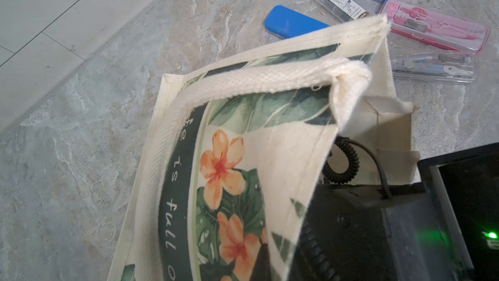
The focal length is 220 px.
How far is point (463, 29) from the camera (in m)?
0.345
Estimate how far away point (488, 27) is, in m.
0.343
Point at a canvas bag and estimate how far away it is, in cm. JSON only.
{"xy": [249, 120], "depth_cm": 11.4}
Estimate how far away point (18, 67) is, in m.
0.419
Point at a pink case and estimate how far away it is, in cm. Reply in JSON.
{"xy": [439, 29], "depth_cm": 35.2}
